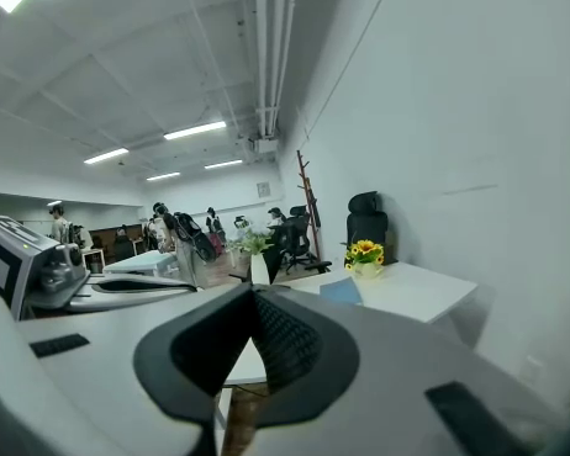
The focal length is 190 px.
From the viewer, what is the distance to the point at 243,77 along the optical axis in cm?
249.0

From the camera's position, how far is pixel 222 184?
4.796 m

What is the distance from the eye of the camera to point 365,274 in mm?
844

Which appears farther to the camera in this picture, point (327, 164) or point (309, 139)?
point (309, 139)

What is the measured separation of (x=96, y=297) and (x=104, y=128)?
15.484 feet

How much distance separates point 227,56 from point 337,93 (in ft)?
6.549

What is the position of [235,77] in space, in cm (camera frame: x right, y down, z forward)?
(-78.3, -256.7, 243.7)

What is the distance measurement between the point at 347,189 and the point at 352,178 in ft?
0.580

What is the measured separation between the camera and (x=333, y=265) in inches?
107.17

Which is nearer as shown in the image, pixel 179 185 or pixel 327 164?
pixel 327 164

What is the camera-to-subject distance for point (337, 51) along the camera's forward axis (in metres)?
1.100

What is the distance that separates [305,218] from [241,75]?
2741 mm

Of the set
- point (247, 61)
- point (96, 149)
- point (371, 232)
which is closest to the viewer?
point (371, 232)

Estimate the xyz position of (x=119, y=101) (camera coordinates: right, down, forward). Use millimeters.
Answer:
(-2849, -2105, 1942)

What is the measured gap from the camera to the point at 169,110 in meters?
2.702

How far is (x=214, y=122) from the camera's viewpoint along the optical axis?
2.657m

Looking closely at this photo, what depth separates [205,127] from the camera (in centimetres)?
271.3

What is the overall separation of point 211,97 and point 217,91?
0.202 meters

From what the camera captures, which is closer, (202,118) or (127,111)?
(127,111)

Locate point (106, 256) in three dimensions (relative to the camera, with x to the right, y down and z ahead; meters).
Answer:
(-5.291, 1.164, 4.183)

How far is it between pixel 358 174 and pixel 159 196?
205.03 inches

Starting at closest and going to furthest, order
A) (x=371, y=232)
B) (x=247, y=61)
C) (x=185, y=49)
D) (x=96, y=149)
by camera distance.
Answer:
(x=371, y=232) → (x=185, y=49) → (x=247, y=61) → (x=96, y=149)

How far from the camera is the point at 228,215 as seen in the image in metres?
4.852
